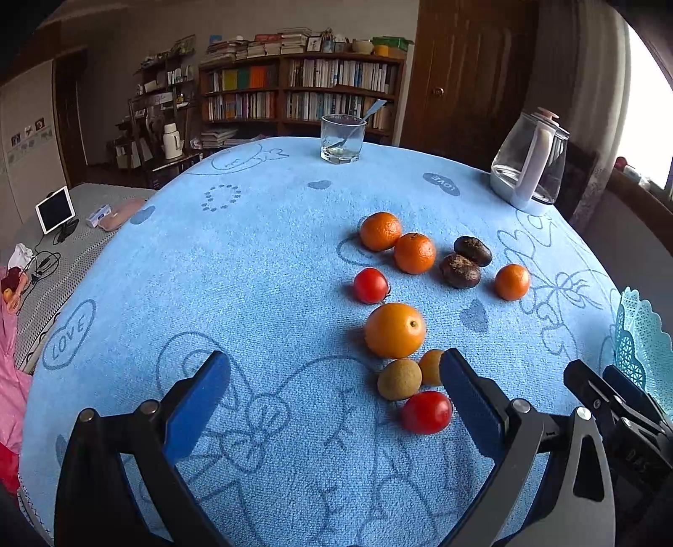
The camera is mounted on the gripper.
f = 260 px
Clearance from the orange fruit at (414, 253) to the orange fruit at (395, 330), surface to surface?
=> 7.3 cm.
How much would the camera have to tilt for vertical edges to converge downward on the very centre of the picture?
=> 45 degrees.
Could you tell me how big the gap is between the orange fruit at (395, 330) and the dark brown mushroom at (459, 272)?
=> 8.3 cm.
